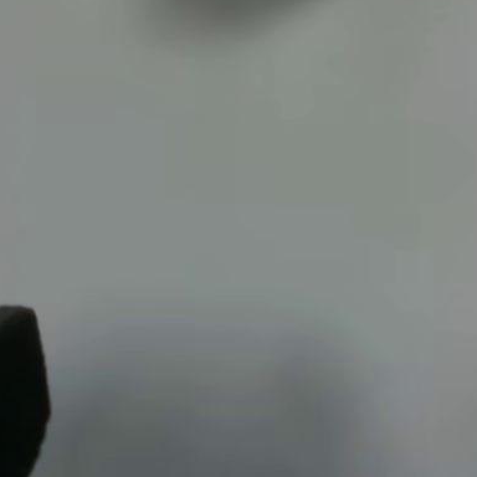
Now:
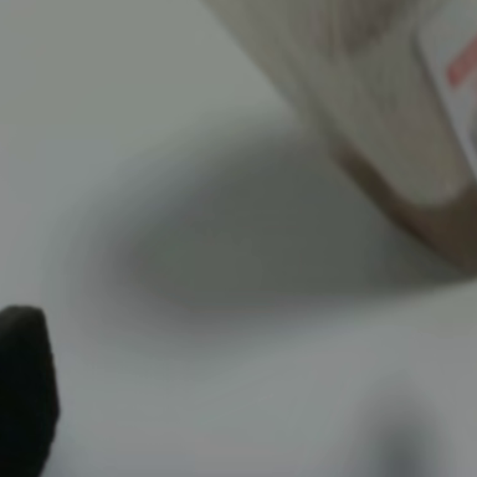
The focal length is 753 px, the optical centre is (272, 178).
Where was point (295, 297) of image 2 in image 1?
out of view
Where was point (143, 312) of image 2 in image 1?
[197, 20]
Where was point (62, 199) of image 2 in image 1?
out of view
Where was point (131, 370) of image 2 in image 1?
[198, 57]
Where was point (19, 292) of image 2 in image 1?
[111, 26]
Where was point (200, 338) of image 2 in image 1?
[237, 28]
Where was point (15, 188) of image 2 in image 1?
out of view
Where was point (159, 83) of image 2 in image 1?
out of view
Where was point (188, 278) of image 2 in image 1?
out of view
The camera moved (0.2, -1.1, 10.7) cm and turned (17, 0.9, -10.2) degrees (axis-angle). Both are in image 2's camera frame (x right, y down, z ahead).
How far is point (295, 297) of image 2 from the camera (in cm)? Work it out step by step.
Match in image 1: out of view, so can't triangulate
Depth ≈ 17.5 cm
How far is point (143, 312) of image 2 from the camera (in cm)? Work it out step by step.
Match in image 1: (197, 20)
Lens distortion: small
With the camera's turn undone = (197, 20) rotated by (-17, -0.9, 10.2) degrees = (196, 233)
Shift in y = 233 - 312 = -79 px
Pixels from centre = 233 - 178 = 55 px
Depth = (focal length · move down - pixels from centre · move ahead) / shift = (753 · (-1.1) - 55 · 10.7) / (-79) = (-828.3 - 588.5) / (-79) = -1416.8 / (-79) = 17.9 cm
